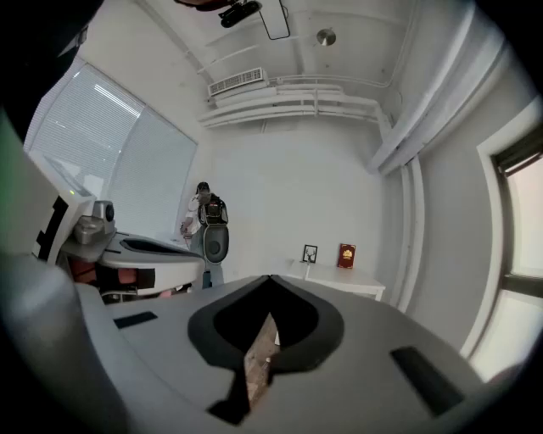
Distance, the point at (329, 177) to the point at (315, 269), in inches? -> 44.3 inches
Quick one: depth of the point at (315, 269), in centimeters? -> 113.5 centimeters
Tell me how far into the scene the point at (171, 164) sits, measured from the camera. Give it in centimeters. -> 163.2 centimeters
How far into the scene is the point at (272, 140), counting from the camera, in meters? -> 1.863 meters
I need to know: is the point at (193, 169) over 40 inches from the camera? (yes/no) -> yes
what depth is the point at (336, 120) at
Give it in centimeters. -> 161.0 centimeters
